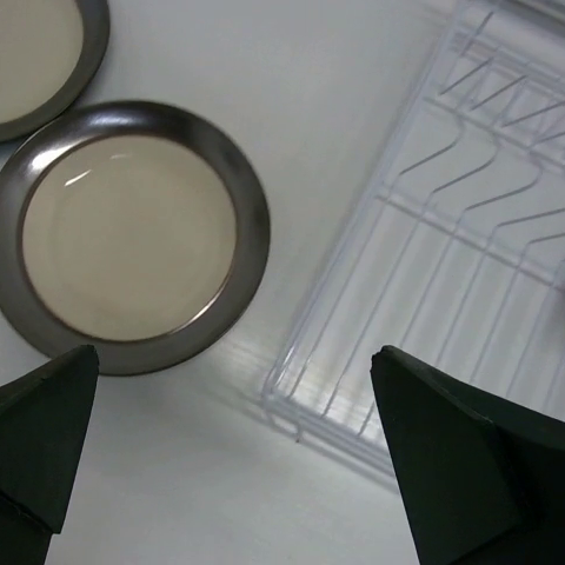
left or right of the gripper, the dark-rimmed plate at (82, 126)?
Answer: Left
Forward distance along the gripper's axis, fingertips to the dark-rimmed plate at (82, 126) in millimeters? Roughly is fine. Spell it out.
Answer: Two hundred seventy-three millimetres
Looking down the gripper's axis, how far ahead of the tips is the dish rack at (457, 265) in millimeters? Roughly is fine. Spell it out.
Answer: One hundred ninety-three millimetres
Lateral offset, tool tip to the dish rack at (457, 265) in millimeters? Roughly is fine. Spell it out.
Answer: One hundred ninety-one millimetres right
